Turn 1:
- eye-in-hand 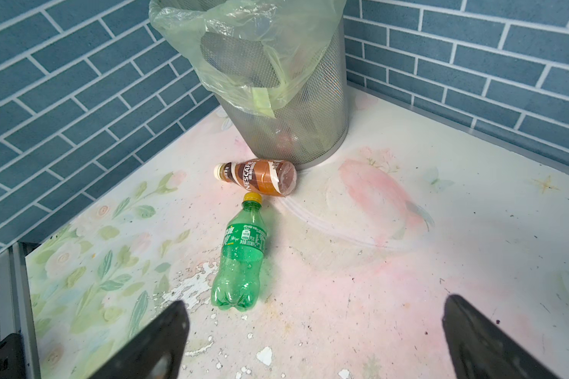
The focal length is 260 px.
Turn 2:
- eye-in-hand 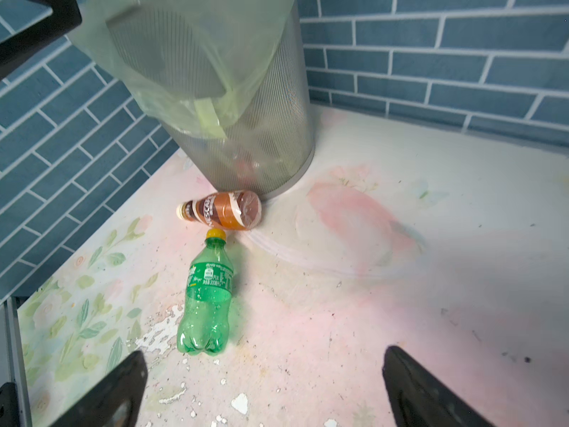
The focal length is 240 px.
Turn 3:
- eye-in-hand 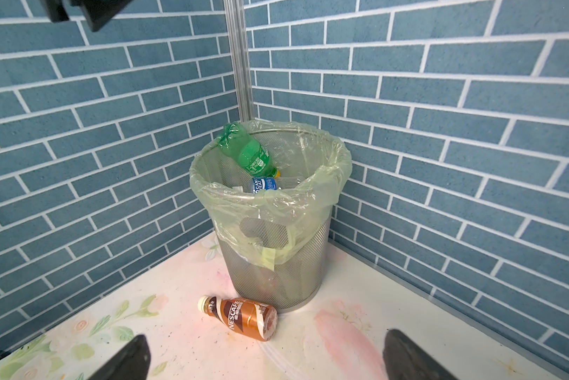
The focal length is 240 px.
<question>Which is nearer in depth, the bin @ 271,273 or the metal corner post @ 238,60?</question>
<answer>The bin</answer>
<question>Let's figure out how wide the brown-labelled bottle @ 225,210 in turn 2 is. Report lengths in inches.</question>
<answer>2 in</answer>
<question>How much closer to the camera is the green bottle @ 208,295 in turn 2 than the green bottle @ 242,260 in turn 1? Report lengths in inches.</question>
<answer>2 in</answer>
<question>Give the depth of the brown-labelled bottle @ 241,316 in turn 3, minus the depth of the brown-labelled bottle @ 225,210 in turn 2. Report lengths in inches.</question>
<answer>3 in</answer>
